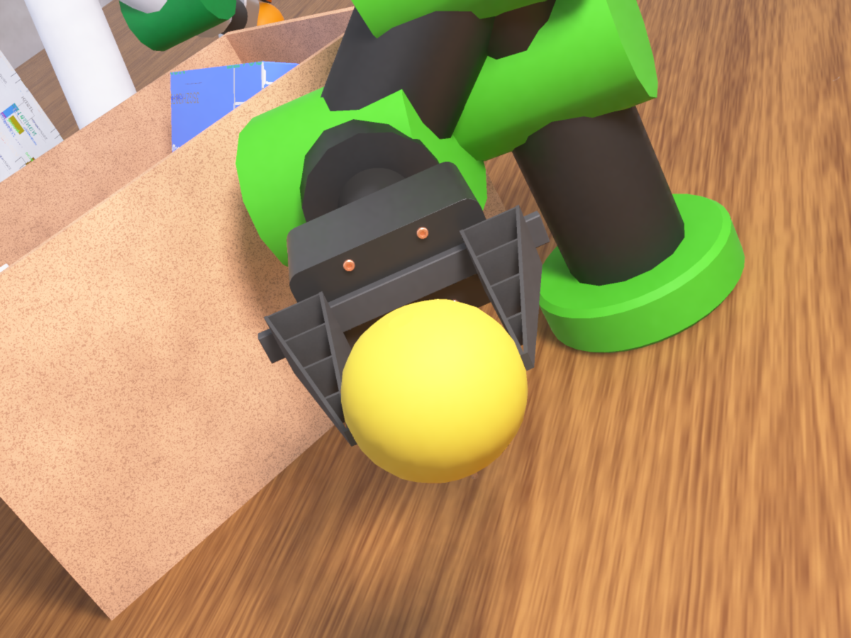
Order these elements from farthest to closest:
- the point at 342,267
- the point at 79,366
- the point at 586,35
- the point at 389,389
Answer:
the point at 79,366, the point at 586,35, the point at 342,267, the point at 389,389

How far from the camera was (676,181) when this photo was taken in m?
0.788

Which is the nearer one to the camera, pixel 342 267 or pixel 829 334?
pixel 342 267

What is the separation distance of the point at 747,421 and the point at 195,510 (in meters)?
0.360

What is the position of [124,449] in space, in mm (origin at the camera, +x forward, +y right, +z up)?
(649, -190, -82)

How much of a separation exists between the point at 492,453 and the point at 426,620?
22.3 cm

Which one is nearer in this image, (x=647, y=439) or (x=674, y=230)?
(x=647, y=439)

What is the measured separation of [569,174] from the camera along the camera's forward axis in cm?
60.1

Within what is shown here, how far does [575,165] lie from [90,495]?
359mm

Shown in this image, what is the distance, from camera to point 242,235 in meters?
0.671

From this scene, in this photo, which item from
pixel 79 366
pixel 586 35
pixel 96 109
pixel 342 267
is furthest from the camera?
pixel 96 109

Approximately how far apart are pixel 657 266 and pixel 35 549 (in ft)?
1.684

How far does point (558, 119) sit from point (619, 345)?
14.5 centimetres

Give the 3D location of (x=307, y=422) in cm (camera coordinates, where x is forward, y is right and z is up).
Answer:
(71.9, -8.2, -7.2)

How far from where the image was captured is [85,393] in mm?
630

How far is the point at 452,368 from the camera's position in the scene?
0.320 metres

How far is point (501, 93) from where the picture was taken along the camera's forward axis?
568mm

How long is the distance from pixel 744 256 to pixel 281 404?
320 millimetres

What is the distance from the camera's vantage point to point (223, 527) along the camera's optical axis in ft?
2.265

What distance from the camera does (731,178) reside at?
75.2 cm

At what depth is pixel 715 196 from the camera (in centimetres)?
74.1

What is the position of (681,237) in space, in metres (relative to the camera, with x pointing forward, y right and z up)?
(0.641, 0.159, 0.051)
